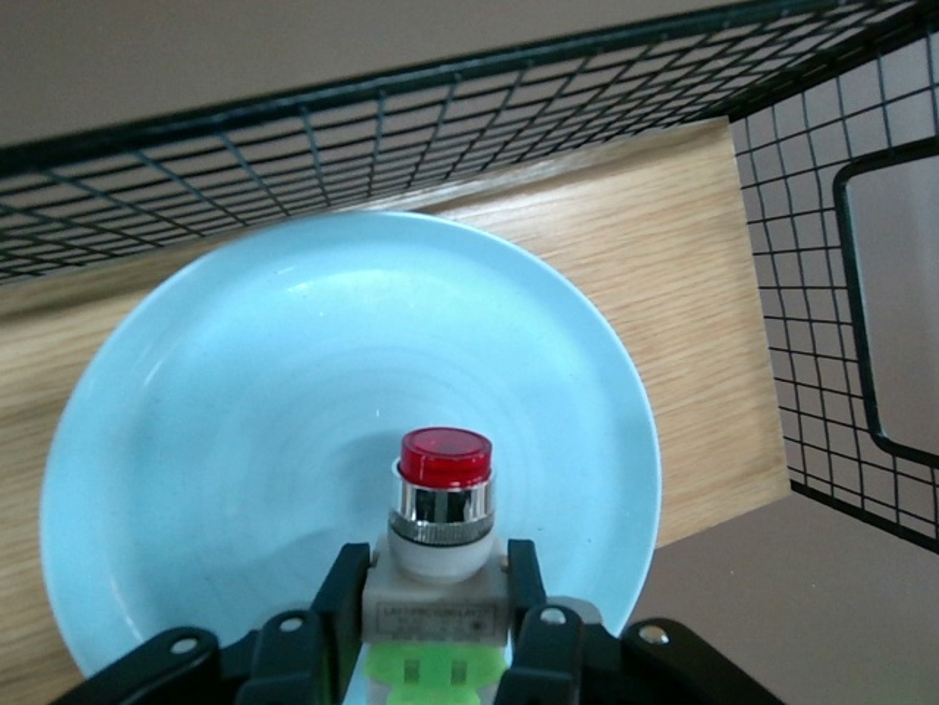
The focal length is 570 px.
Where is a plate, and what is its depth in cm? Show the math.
Pixel: (232, 426)
Opposite edges: (48, 457), (649, 408)
Size in pixels = √((649 − 48)² + (457 − 408)²) = 603 px
Real size ≈ 19.8 cm
Depth = focal length × real size ÷ size in pixels = 570 × 19.8 ÷ 603 = 18.7 cm
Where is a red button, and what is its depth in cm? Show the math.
Pixel: (442, 458)
Opposite edges: (401, 458), (490, 458)
Size in pixels = 490 − 401 = 89 px
Real size ≈ 2.2 cm
Depth = focal length × real size ÷ size in pixels = 570 × 2.2 ÷ 89 = 14.1 cm
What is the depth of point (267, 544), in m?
0.20
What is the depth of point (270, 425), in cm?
19.6
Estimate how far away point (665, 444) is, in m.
0.26
